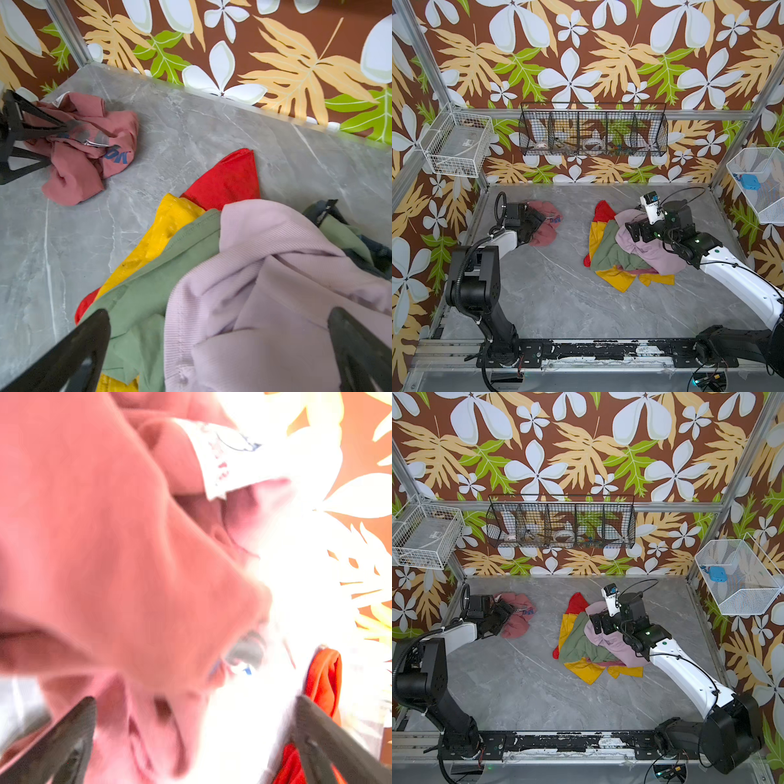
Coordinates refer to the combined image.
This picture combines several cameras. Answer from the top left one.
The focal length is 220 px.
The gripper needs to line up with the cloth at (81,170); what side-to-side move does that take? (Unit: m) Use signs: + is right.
-0.234

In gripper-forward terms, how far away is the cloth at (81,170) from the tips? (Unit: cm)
30.3

